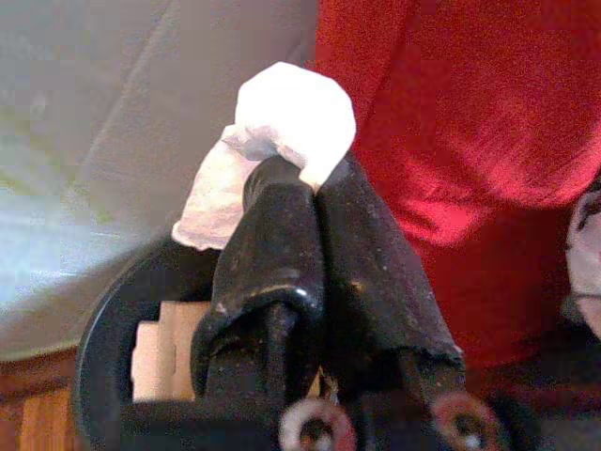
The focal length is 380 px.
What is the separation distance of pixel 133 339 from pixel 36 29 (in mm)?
368

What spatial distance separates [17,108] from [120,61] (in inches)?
3.57

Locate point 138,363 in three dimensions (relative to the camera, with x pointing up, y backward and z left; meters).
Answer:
(-0.171, -0.477, 0.201)

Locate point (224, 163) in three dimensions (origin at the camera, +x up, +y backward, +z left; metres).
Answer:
(0.017, -0.103, 0.020)

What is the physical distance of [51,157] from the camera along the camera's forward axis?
33.7cm

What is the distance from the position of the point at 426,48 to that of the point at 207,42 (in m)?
0.185

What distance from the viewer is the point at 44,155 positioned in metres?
0.333

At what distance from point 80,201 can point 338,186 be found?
40.1 centimetres

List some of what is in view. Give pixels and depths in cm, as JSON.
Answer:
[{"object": "tissue", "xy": [281, 132], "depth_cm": 7.5}]

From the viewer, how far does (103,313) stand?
1.473ft

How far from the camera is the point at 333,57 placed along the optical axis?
195 millimetres

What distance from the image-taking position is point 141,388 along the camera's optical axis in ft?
1.556

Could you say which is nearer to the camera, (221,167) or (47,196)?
(221,167)

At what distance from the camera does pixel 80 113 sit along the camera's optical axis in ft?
1.008

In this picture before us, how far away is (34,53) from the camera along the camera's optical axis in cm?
26.1

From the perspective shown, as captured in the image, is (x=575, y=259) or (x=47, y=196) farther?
(x=47, y=196)

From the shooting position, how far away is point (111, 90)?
0.298 m

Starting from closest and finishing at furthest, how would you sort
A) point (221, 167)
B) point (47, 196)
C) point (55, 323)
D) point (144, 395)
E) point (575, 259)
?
point (221, 167)
point (575, 259)
point (47, 196)
point (144, 395)
point (55, 323)
